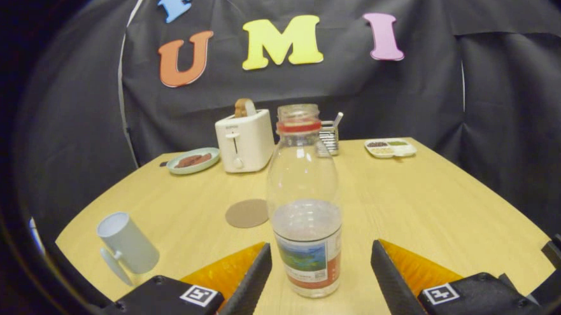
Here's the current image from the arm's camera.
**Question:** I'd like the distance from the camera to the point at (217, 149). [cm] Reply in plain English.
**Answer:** The point at (217, 149) lies at roughly 74.9 centimetres from the camera.

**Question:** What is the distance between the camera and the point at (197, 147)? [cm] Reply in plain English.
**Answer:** The distance between the lens and the point at (197, 147) is 94.5 centimetres.

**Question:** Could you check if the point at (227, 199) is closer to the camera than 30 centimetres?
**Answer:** Nope.

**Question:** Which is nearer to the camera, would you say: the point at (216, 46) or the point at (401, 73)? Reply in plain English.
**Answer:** Of the point at (216, 46) and the point at (401, 73), nearest the camera position is the point at (401, 73).

